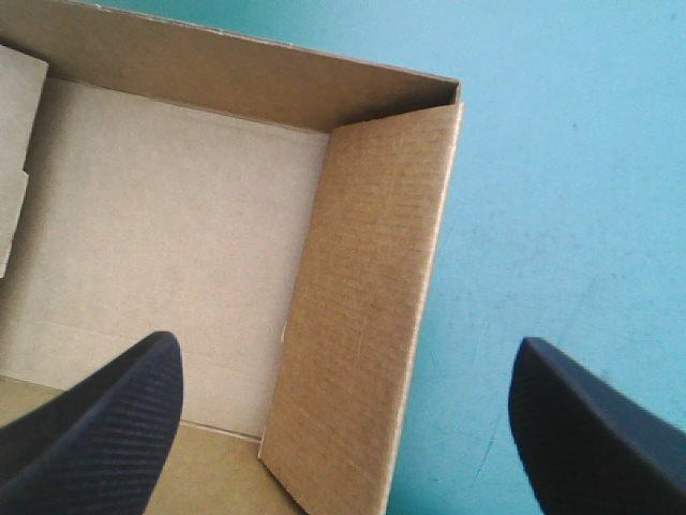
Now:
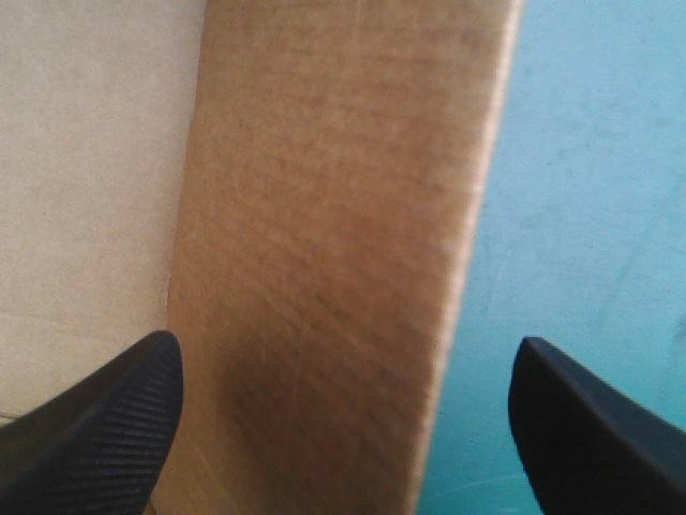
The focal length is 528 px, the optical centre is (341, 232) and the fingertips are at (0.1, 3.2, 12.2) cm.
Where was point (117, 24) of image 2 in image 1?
[264, 188]
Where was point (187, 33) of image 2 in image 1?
[299, 194]
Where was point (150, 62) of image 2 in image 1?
[279, 208]
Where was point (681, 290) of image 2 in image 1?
[599, 352]
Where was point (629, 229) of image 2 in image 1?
[562, 311]
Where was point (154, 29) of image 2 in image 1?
[284, 191]
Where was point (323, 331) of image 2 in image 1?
[372, 319]
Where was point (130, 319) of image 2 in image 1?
[251, 356]
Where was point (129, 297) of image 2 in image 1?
[252, 342]
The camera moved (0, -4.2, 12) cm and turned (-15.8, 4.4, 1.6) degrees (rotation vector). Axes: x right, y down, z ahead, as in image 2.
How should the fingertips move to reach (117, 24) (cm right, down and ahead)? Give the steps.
Match in image 1: (264, 188)
Lens distortion: small
With the camera's turn undone = (264, 188) rotated by (15.8, -4.4, -1.6) degrees = (212, 35)
Shift in x = 212 − 117 = 95 px
Pixels from centre = 212 − 341 = -129 px
Depth = (focal length × move right − pixels from centre × move ahead) / shift = (528 × 0 − (-129) × 12) / 95 = (0 − (-1548)) / 95 = 1548 / 95 = 16.3 cm
Right of the camera = (x − centre x) × depth / focal length = (117 − 341) × 16.3 / 528 = -6.9 cm
Down from the camera = (y − centre y) × depth / focal length = (24 − 232) × 16.3 / 528 = -6.4 cm
Offset = (right, down, depth) − fingertips = (-6.9, -6.4, 16.3) − (0.1, 3.2, 12.2) = (-7.0, -9.6, 4.1) cm
Between the fingers? no
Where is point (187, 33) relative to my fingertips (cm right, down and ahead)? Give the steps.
Match in image 1: (299, 194)
Lens distortion: small
With the camera's turn undone = (299, 194) rotated by (15.8, -4.4, -1.6) degrees = (251, 41)
Shift in x = 251 − 187 = 64 px
Pixels from centre = 251 − 341 = -90 px
Depth = (focal length × move right − pixels from centre × move ahead) / shift = (528 × 0 − (-90) × 12) / 64 = (0 − (-1080)) / 64 = 1080 / 64 = 16.9 cm
Right of the camera = (x − centre x) × depth / focal length = (187 − 341) × 16.9 / 528 = -4.9 cm
Down from the camera = (y − centre y) × depth / focal length = (33 − 232) × 16.9 / 528 = -6.4 cm
Offset = (right, down, depth) − fingertips = (-4.9, -6.4, 16.9) − (0.1, 3.2, 12.2) = (-5.0, -9.6, 4.7) cm
Between the fingers? no
